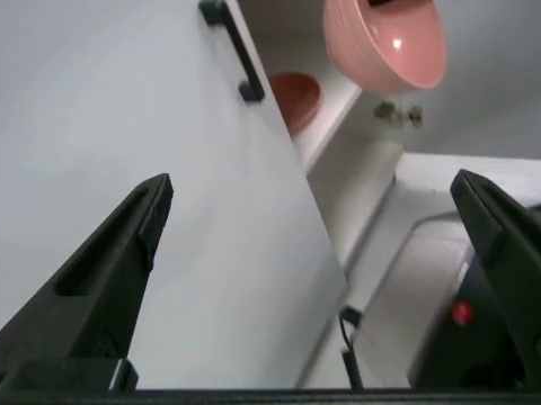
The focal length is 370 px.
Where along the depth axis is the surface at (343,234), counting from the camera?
77.3 centimetres
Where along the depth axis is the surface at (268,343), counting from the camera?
51.5 centimetres
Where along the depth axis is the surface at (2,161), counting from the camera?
22.5 centimetres
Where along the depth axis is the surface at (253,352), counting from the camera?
48.7 centimetres
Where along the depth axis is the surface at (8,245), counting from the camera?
23.7 centimetres
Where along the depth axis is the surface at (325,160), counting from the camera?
90.3 centimetres
